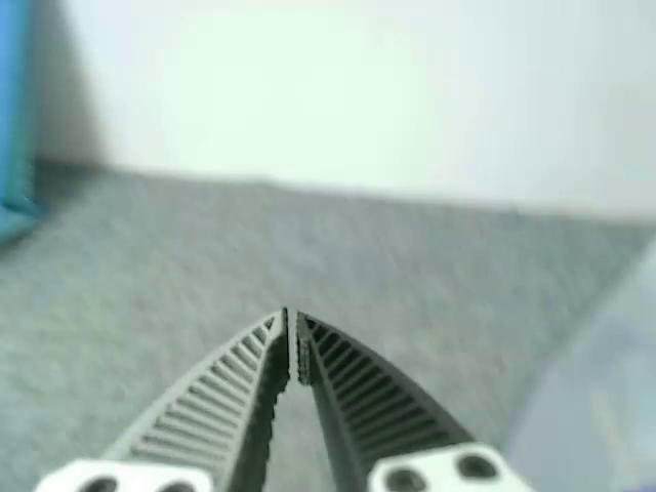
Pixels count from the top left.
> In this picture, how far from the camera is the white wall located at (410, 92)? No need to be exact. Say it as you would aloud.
four hundred thirty-one millimetres
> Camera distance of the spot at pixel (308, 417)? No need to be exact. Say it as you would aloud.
two hundred eighty-seven millimetres
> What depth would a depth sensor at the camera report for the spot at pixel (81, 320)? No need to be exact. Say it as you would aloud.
three hundred thirty-two millimetres
